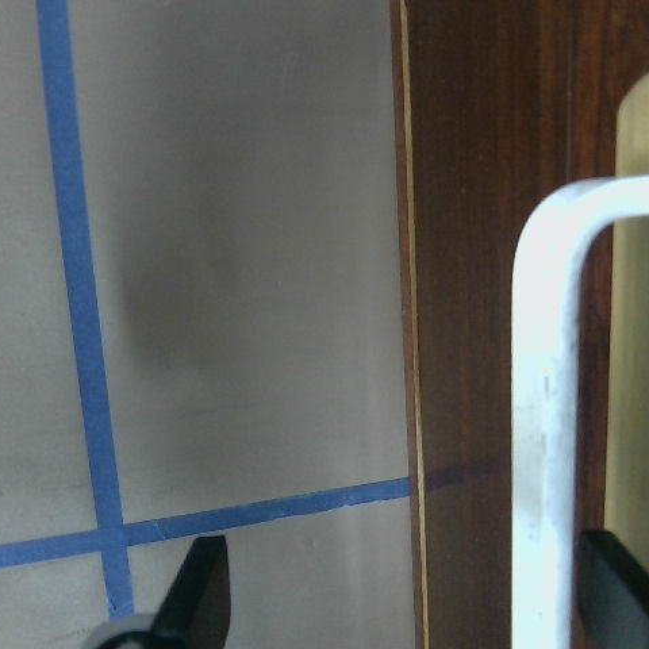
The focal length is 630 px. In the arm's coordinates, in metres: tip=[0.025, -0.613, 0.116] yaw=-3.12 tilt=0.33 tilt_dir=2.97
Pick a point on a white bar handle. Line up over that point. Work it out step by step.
White bar handle: pixel (559, 233)
Where the gripper would land: (293, 414)
Error right in the picture ≈ 0.019 m
Error up in the picture ≈ 0.081 m
Picture right, in the arm's axes = (cos(yaw), sin(yaw)) = (cos(-3.12), sin(-3.12)) = (-1.000, -0.022)
Picture up, in the arm's axes = (-sin(yaw), cos(yaw)) = (0.022, -1.000)
Move = error right × picture right + error up × picture up = 0.019 × (-1.000, -0.022) + 0.081 × (0.022, -1.000) = (-0.017, -0.081) m
New position = tip + move = (0.025, -0.613) + (-0.017, -0.081) = (0.008, -0.694) m
Distance to move = √((-0.017)² + (-0.081)²) = 0.083 m
Lined up before moving (within 0.02 m)? 0.083 ≥ 0.02, so no
